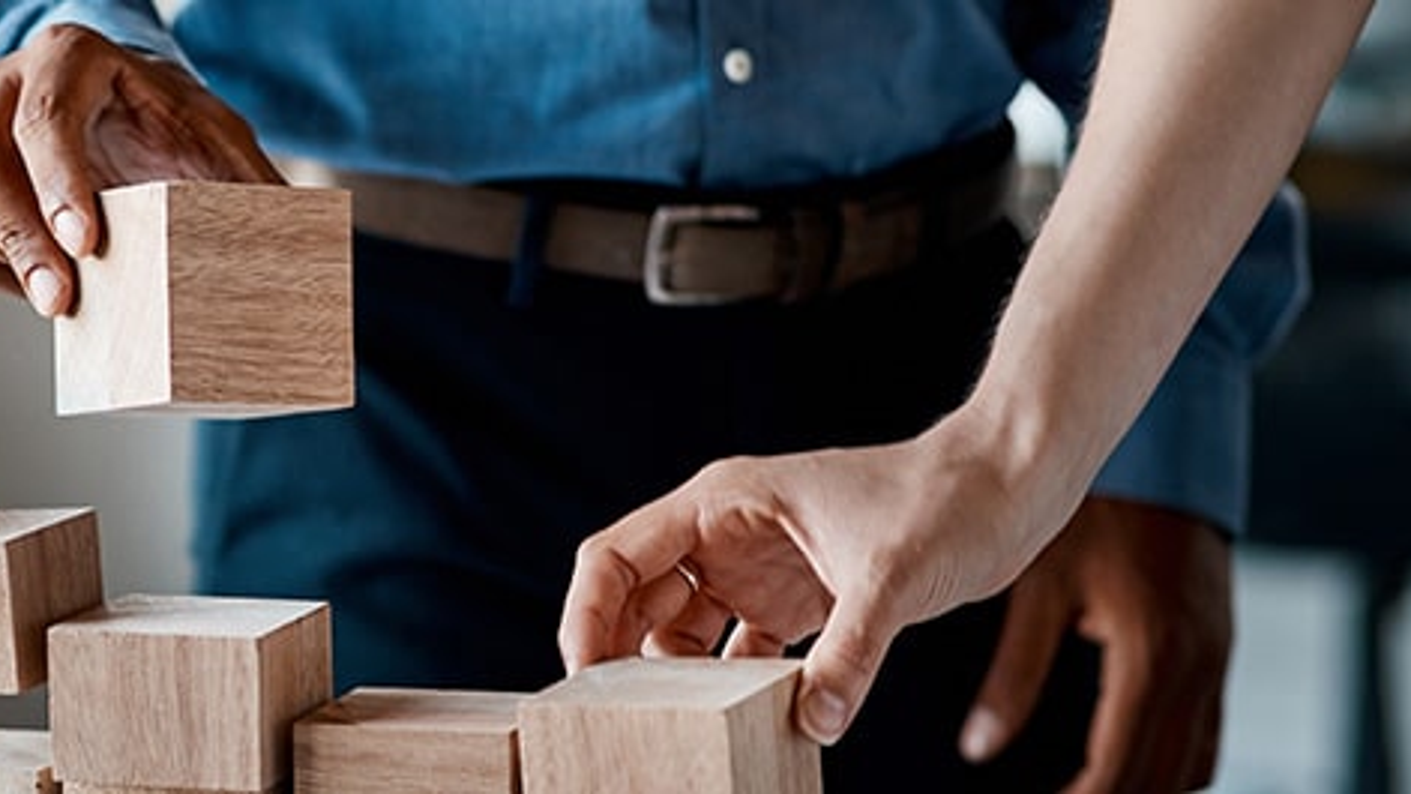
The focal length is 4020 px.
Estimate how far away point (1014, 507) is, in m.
1.222
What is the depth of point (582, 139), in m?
1.495
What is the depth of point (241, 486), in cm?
158.4
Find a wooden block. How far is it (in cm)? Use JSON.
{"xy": [214, 304], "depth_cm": 125.0}
